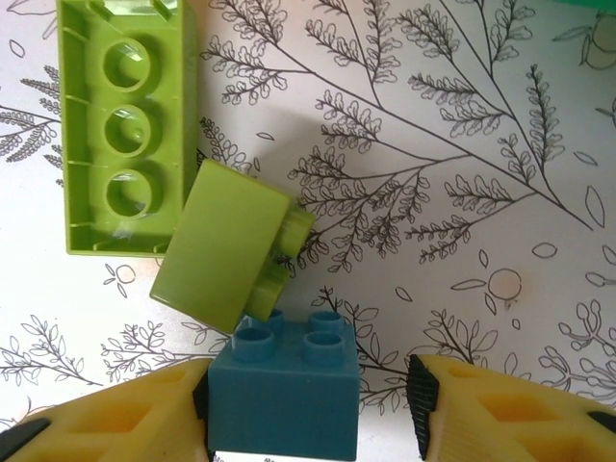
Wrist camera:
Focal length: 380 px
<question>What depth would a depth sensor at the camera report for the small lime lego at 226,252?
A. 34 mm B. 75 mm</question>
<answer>B</answer>
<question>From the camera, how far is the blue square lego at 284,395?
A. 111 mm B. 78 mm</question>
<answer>B</answer>
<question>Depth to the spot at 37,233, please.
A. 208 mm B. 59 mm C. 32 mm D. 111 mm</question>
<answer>D</answer>
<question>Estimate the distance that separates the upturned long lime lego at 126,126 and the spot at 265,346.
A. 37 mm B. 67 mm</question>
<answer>B</answer>
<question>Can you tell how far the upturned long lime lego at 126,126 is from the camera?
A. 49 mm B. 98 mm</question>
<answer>B</answer>
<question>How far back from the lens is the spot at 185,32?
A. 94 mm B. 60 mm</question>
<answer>A</answer>
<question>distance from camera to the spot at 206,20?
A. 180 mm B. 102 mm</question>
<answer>B</answer>
